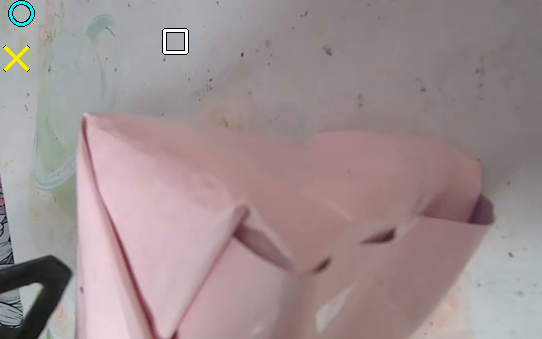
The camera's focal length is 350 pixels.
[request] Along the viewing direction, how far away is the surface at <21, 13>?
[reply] It's 443 millimeters away.
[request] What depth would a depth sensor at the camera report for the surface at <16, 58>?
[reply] 466 millimeters or so.
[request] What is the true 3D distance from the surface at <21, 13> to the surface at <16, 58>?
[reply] roughly 59 millimeters
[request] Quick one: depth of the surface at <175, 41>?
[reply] Approximately 266 millimeters.
